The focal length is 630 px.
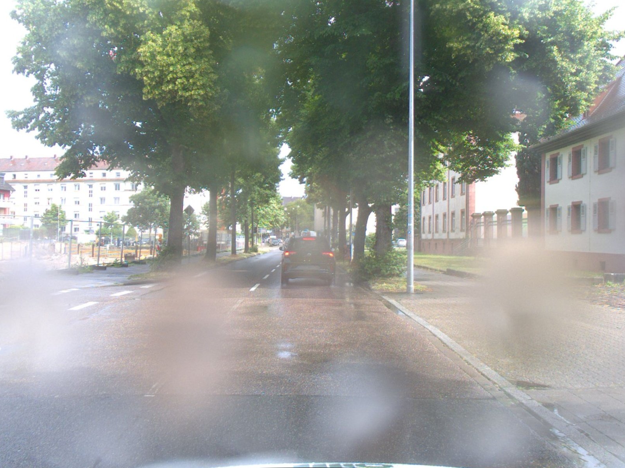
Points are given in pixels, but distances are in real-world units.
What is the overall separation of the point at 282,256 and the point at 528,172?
28.3 metres

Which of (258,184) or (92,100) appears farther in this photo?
(258,184)

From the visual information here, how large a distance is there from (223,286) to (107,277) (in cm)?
511

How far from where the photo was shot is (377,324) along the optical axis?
10522mm

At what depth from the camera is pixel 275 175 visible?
53757 millimetres

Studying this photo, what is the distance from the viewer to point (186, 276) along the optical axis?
25.6m

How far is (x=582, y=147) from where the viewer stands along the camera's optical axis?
34.4 metres

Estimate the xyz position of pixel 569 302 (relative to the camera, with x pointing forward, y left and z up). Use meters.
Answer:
(13.55, -5.51, -1.40)

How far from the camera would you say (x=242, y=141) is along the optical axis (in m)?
35.6

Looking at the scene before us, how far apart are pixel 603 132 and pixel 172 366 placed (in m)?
30.5

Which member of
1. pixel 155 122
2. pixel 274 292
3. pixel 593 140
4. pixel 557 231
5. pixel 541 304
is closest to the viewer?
pixel 541 304

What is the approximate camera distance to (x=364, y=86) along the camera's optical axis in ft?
68.7

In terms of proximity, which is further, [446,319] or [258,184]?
[258,184]

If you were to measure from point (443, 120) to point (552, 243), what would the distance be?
20.1 meters

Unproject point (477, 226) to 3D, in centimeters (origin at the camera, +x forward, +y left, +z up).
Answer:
(5561, -1454, 65)

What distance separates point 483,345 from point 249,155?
27806mm

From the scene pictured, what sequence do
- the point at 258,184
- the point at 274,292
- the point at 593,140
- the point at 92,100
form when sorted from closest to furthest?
the point at 274,292 < the point at 92,100 < the point at 593,140 < the point at 258,184

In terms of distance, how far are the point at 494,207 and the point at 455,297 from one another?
44.7 m

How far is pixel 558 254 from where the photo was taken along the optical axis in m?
37.5

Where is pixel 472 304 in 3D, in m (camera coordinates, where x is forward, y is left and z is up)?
(13.77, -3.48, -1.45)

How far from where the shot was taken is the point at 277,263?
1968cm

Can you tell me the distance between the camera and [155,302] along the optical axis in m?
14.4

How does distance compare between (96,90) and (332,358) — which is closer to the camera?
(332,358)
